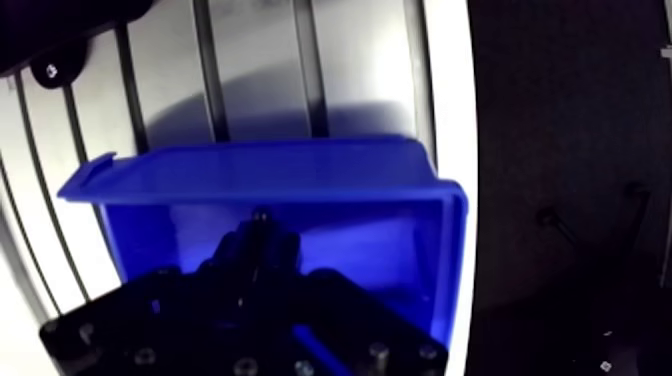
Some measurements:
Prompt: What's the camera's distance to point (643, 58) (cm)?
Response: The camera is 86 centimetres from point (643, 58).

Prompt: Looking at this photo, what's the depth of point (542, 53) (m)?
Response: It's 0.92 metres away.

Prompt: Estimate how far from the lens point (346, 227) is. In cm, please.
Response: The camera is 19 centimetres from point (346, 227).

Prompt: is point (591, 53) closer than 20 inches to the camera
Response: no

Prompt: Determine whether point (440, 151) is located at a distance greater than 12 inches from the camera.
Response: no

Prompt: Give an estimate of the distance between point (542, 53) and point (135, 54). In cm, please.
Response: That's roughly 108 centimetres.

